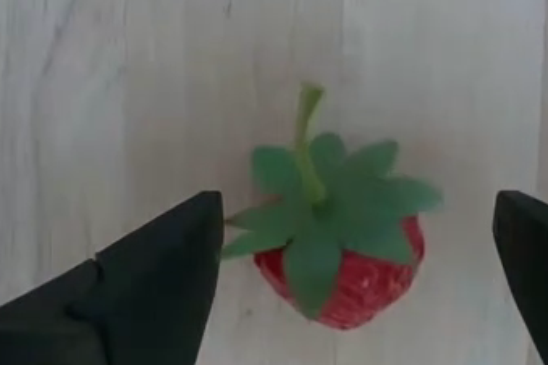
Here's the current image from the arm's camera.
The small red toy strawberry at (332, 238) sits 2.1 cm from the gripper's fingertips.
